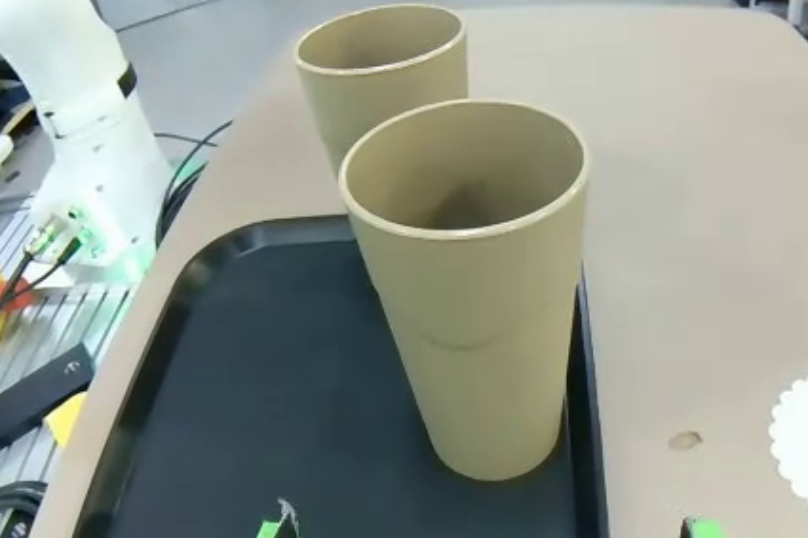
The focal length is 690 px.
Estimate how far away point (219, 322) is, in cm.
41.4
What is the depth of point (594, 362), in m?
0.353
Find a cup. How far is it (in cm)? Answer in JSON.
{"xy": [464, 191], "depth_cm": 27.8}
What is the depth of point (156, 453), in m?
0.350
